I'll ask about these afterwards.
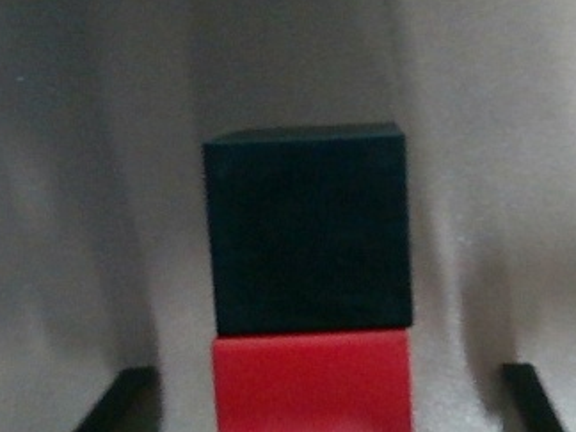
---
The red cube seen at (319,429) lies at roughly 12 centimetres from the camera.
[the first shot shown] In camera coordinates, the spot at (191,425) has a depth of 17 centimetres.
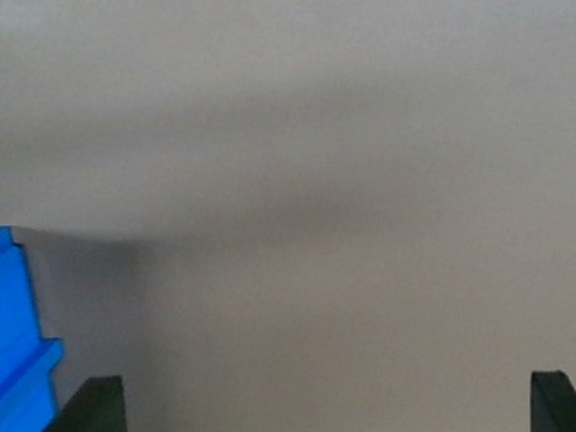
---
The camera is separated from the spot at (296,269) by 64 centimetres.
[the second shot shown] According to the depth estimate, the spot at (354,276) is 63 centimetres from the camera.
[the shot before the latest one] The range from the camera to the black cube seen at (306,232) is 12 centimetres.
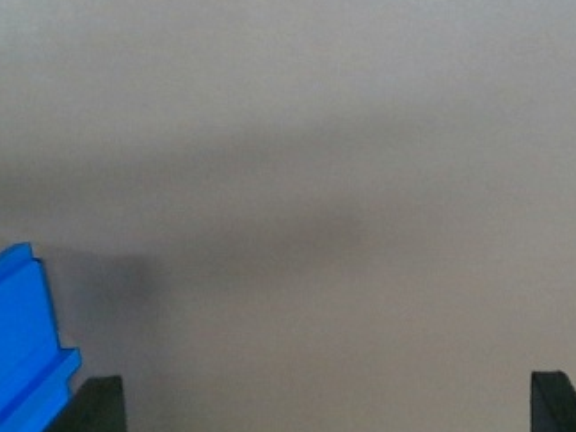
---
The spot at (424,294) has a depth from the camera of 66 centimetres.
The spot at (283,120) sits 64 centimetres from the camera.
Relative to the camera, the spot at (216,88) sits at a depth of 64 centimetres.
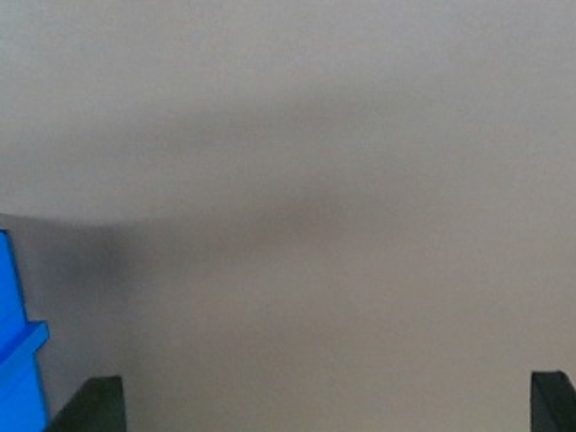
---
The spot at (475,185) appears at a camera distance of 63 centimetres.
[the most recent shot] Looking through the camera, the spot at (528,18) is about 57 centimetres away.
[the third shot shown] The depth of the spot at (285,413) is 73 centimetres.
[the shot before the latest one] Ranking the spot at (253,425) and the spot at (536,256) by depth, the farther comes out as the spot at (253,425).
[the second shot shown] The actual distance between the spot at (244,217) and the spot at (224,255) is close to 4 centimetres.
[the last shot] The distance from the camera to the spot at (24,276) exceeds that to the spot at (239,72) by 10 centimetres.
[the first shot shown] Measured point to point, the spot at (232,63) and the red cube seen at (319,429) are 8 centimetres apart.
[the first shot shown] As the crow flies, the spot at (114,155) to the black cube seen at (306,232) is 6 centimetres.
